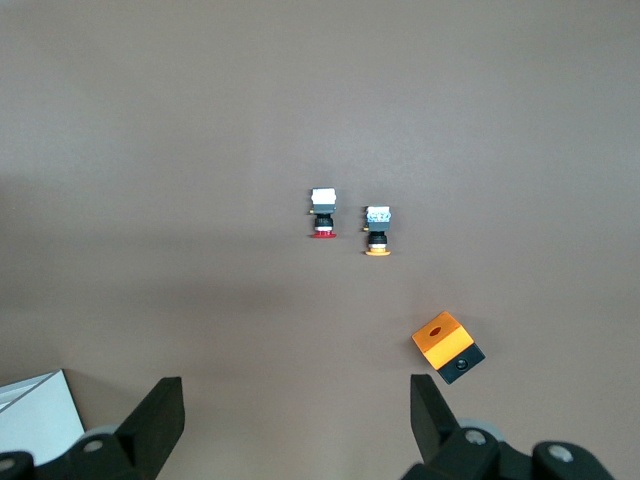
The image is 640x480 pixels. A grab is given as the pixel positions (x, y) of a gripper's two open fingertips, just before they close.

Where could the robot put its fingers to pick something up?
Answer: [[359, 230], [392, 229]]

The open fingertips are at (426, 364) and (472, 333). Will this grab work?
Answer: Yes

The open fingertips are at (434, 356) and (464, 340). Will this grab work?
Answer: No

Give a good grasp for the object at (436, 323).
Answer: [[425, 366], [471, 331]]

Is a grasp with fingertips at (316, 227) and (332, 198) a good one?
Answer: No

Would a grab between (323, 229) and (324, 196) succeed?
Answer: No

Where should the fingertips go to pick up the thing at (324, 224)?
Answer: [[307, 213], [340, 212]]

